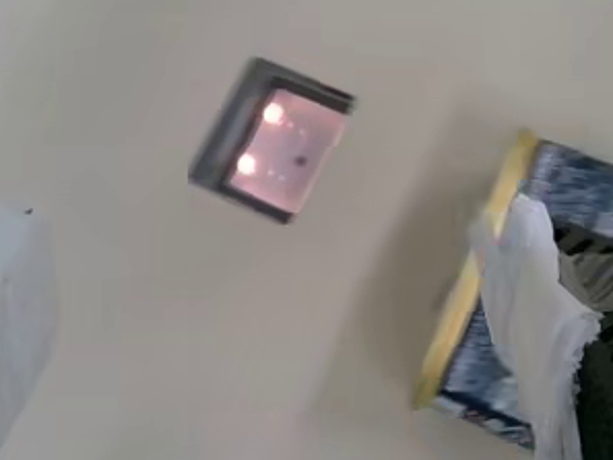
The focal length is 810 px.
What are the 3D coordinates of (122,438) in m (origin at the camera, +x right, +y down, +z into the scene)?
(-0.073, 0.083, 0.320)

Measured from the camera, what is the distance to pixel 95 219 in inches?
13.54

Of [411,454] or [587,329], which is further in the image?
[411,454]

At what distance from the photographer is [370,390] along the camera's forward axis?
305 millimetres

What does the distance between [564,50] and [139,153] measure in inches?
7.13

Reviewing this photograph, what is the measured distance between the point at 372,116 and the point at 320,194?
0.039 metres

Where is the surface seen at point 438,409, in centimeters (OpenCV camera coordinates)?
(4.9, 6.7, 29.8)

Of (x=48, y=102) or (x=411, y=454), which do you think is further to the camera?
(x=48, y=102)

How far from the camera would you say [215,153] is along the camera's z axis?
0.340 metres

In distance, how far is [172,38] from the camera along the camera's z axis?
356mm

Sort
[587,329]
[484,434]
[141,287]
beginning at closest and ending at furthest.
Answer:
1. [587,329]
2. [484,434]
3. [141,287]

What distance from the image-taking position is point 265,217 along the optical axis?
0.329m

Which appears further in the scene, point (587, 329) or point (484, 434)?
point (484, 434)

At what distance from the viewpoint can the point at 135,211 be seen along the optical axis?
0.341 m

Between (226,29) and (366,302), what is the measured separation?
135 mm

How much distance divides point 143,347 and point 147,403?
22 mm

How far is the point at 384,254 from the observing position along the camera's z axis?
0.316 meters

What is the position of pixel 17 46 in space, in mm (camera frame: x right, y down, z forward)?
(-133, -85, 372)

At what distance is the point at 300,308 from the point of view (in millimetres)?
318

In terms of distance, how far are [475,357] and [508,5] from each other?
146 millimetres

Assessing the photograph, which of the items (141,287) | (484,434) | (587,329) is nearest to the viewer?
(587,329)

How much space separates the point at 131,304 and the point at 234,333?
46 millimetres

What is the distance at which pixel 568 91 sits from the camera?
31.7 centimetres
